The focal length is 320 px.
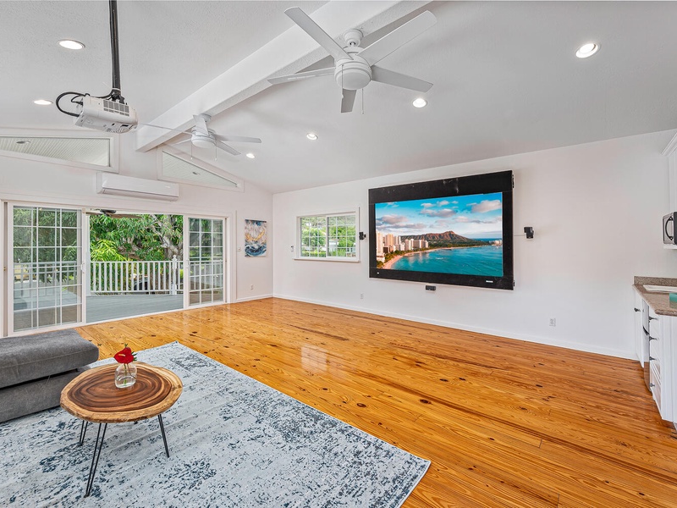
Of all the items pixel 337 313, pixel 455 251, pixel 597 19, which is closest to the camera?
pixel 597 19

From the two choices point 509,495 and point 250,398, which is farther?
point 250,398

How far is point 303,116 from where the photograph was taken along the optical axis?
4175 millimetres

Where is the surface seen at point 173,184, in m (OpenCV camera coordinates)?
(-2.93, -1.23, 5.66)

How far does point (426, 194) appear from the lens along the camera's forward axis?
5.09m

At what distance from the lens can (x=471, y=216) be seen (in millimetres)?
4630

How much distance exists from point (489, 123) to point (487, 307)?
248 cm

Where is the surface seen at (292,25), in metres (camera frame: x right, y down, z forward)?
(-0.40, -1.98, 2.77)

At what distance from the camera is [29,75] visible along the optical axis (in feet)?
10.0

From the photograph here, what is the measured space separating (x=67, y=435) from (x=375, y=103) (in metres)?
4.08

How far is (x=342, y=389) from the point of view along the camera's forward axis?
2917 millimetres

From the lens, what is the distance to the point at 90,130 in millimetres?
4774

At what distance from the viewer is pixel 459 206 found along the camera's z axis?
187 inches

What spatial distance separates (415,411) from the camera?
8.33 ft

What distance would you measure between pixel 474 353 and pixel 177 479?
325 centimetres

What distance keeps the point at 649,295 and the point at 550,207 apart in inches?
63.5

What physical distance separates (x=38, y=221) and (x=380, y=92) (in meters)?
5.16

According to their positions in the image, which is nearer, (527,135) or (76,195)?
(527,135)

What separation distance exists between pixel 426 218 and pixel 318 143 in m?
2.04

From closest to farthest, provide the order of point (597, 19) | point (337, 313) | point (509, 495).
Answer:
1. point (509, 495)
2. point (597, 19)
3. point (337, 313)

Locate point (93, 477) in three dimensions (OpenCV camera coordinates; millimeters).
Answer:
(-1340, 1225, 1736)

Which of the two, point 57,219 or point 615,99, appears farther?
point 57,219

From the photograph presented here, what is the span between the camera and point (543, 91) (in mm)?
3093
